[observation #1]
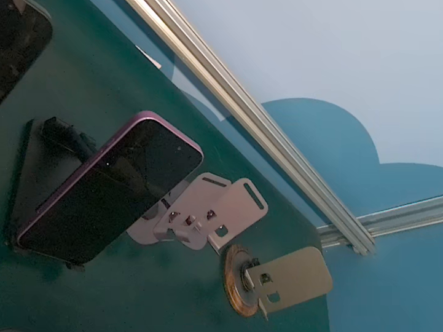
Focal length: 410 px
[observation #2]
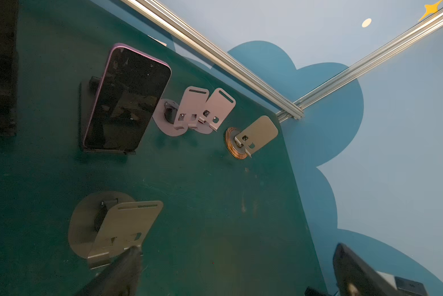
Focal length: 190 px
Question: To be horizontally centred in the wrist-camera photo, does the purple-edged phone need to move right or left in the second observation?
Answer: right

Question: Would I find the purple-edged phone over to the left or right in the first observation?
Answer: left

